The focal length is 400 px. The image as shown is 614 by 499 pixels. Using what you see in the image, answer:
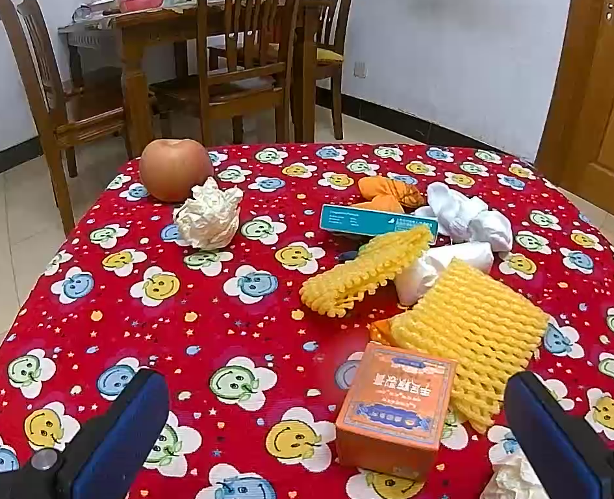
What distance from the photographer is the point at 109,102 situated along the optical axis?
1.55 metres

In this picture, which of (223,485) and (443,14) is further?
(443,14)

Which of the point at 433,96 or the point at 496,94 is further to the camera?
the point at 433,96

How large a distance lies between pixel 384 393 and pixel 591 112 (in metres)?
1.91

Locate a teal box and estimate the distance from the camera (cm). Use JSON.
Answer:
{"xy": [377, 220], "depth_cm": 29.8}

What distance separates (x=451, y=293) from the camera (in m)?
0.22

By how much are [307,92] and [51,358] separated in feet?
4.95

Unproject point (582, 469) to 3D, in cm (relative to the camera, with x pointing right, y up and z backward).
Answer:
(5.5, -4.5, -5.7)

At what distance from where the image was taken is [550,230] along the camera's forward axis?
1.170ft

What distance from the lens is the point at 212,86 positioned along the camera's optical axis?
125.6cm

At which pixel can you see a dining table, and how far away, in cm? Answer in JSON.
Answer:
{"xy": [169, 24], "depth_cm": 100.7}

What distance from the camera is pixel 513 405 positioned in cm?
9.6

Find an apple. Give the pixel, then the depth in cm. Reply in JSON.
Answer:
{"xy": [175, 169], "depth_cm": 37.0}

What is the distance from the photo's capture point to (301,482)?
171 mm

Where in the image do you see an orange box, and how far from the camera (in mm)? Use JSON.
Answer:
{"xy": [393, 409], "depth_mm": 155}

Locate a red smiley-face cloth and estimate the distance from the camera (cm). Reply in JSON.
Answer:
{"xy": [240, 347], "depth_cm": 24.3}

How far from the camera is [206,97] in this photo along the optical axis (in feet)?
3.85

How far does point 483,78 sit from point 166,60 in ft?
5.96

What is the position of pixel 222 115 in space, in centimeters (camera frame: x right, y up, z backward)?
(-28.3, 43.8, -124.8)

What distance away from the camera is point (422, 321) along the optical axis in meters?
0.20

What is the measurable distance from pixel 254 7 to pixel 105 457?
1.29 m

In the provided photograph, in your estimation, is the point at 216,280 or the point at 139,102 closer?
the point at 216,280
